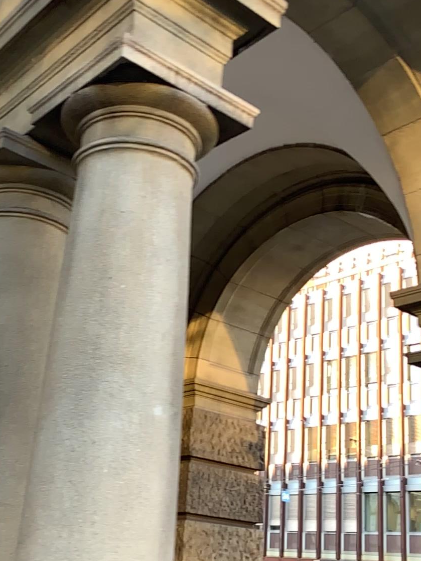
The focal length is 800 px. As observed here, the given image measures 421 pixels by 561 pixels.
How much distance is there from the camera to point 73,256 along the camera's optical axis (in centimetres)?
219

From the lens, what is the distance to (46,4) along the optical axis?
2.69 meters

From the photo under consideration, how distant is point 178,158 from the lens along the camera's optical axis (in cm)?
235

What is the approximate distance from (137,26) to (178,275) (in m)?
0.74

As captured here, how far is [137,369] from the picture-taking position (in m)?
2.05

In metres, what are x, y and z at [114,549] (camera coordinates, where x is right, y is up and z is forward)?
(-0.23, -0.64, 1.87)

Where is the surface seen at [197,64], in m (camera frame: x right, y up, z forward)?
(-0.04, 0.66, 2.47)

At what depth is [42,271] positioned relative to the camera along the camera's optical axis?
271 centimetres

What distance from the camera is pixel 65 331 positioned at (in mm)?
2095

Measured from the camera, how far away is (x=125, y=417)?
199cm

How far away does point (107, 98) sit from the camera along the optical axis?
2306mm

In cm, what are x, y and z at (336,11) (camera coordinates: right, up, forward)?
(69, 148, 451)

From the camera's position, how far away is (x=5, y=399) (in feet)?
8.34
